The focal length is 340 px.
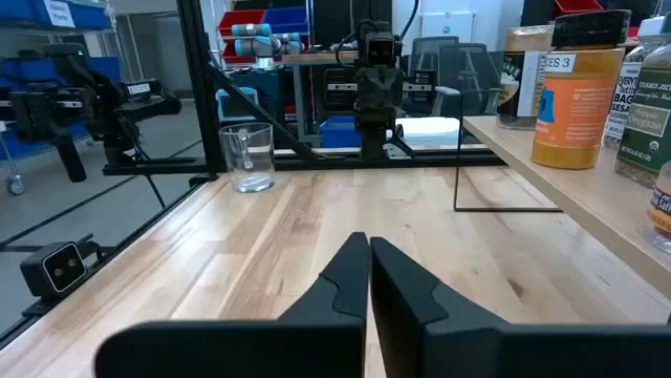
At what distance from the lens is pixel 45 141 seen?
2.064 ft

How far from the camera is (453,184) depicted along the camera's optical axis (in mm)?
647

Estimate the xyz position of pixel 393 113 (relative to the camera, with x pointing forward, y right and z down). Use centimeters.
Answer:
(70.6, 11.7, -16.2)

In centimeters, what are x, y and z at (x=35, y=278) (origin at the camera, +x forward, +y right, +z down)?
(35.9, -32.2, 9.2)

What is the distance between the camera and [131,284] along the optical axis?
40.1 centimetres

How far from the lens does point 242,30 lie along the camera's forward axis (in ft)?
8.093

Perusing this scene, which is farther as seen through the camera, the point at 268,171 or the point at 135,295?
the point at 268,171

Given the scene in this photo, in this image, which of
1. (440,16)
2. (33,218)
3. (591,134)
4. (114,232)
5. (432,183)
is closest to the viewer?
(591,134)

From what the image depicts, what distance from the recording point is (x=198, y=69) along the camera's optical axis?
701 millimetres

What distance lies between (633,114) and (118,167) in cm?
92.9

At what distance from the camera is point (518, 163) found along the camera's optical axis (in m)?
0.298

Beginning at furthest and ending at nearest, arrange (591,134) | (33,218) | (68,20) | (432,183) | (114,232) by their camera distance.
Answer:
(68,20) > (33,218) > (114,232) > (432,183) > (591,134)

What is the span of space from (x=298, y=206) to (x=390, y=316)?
1.696 ft

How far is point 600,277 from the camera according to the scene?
1.210 feet

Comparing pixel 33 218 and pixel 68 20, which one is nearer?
pixel 33 218

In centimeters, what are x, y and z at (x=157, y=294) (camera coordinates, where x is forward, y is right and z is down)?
(38.0, -20.2, 11.5)

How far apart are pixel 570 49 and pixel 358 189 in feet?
1.421

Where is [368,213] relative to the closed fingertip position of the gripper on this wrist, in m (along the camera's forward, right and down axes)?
(0.440, 0.040, 0.016)

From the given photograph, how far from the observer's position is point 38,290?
0.364 meters

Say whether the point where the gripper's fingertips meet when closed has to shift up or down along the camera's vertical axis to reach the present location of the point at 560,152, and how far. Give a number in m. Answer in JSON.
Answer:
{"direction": "up", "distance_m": 0.049}

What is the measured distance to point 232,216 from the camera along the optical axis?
0.561 m

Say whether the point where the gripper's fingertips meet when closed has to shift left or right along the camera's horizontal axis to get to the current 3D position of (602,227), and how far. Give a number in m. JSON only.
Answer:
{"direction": "right", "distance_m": 0.136}

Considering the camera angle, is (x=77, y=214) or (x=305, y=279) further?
(x=77, y=214)

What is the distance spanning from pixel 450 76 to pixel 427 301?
351.4cm

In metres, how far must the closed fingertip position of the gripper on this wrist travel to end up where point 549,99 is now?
0.232

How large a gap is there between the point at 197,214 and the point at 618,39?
1.870ft

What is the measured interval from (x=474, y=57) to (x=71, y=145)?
354.1 cm
